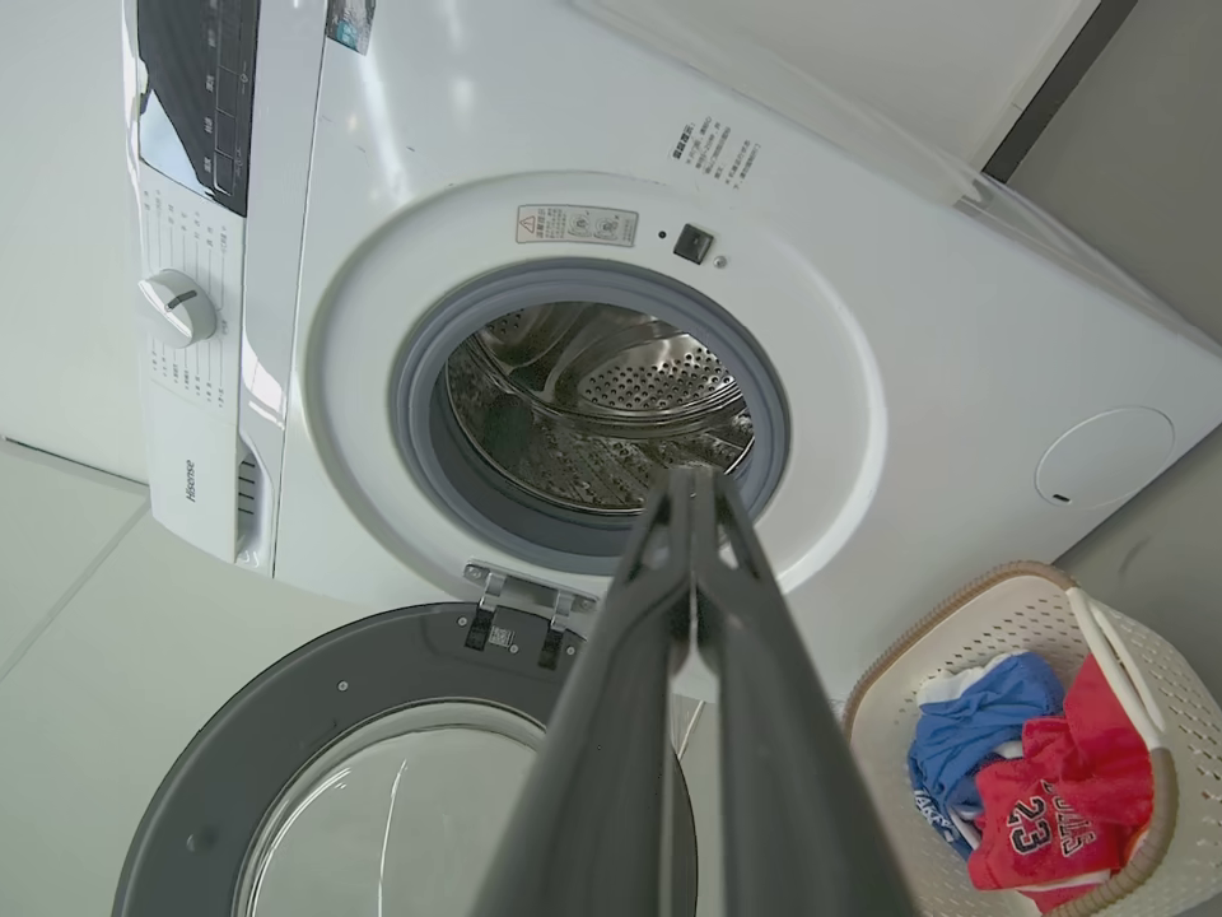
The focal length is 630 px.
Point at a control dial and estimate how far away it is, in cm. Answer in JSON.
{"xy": [176, 307], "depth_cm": 45.5}
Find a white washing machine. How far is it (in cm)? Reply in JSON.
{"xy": [539, 269], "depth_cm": 45.0}
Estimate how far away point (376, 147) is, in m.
0.385
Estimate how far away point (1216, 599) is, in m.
0.490
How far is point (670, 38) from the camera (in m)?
0.384
